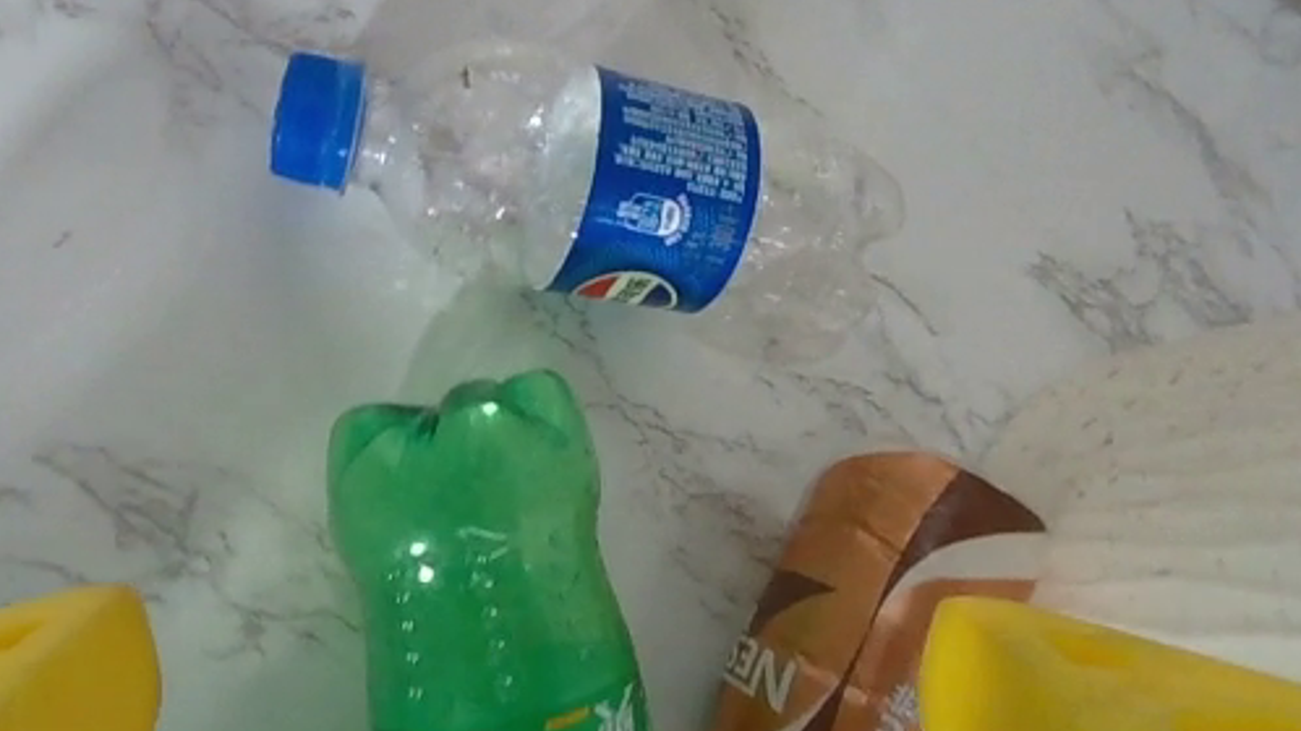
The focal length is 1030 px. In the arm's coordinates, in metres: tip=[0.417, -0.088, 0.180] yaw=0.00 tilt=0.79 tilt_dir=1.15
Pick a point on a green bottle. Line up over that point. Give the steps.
Green bottle: at (495, 674)
Spot straight below the gripper: (278, 565)
Error right in the picture ~ 0.035 m
Error up in the picture ~ -0.019 m
Picture right, in the arm's axes = (cos(yaw), sin(yaw)) = (cos(0.00), sin(0.00)) = (1.000, 0.000)
Picture up, in the arm's axes = (-sin(yaw), cos(yaw)) = (0.000, 1.000)
Move = error right * picture right + error up * picture up = 0.035 * (1.000, 0.000) + (-0.019) * (0.000, 1.000) = (0.035, -0.019) m
Target = tip + move = (0.417, -0.088) + (0.035, -0.019) = (0.452, -0.107) m
Distance to move = sqrt(0.035**2 + (-0.019)**2) = 0.040 m
Already lined up (within 0.02 m)? 0.040 >= 0.02, so no
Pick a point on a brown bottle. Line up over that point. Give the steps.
Brown bottle: at (847, 698)
Spot straight below the gripper: (278, 565)
Error right in the picture ~ 0.125 m
Error up in the picture ~ -0.029 m
Picture right, in the arm's axes = (cos(yaw), sin(yaw)) = (cos(0.00), sin(0.00)) = (1.000, 0.000)
Picture up, in the arm's axes = (-sin(yaw), cos(yaw)) = (0.000, 1.000)
Move = error right * picture right + error up * picture up = 0.125 * (1.000, 0.000) + (-0.029) * (0.000, 1.000) = (0.125, -0.029) m
Target = tip + move = (0.417, -0.088) + (0.125, -0.029) = (0.542, -0.117) m
Distance to move = sqrt(0.125**2 + (-0.029)**2) = 0.128 m
Already lined up (within 0.02 m)? 0.128 >= 0.02, so no
